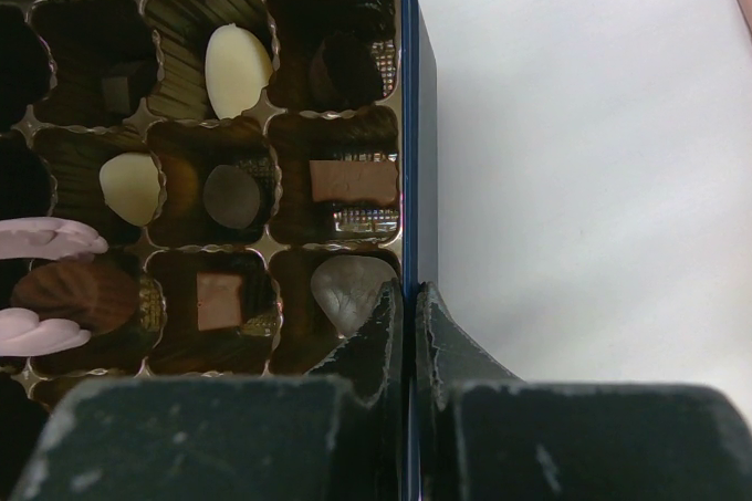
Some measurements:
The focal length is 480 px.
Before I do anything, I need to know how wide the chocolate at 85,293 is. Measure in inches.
0.8 inches or so.

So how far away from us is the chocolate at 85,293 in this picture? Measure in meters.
Approximately 0.166 meters.

